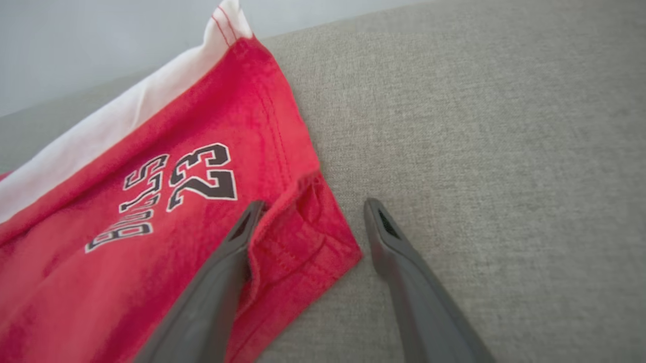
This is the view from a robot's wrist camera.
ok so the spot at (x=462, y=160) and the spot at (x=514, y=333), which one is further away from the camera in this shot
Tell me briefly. The spot at (x=462, y=160) is further.
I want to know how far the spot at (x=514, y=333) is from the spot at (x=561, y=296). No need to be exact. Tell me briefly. The distance is about 18 millimetres.
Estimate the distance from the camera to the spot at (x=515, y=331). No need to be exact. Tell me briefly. The depth is 67 millimetres.
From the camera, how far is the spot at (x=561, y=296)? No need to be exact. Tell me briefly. Approximately 68 millimetres.
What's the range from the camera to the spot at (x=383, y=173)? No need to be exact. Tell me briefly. That's 97 millimetres.
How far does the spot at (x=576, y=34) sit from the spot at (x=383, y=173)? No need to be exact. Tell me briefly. About 107 millimetres apart.
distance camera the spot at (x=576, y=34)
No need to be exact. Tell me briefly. I'd say 100 millimetres.
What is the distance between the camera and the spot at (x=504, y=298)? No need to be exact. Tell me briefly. Depth: 71 millimetres.
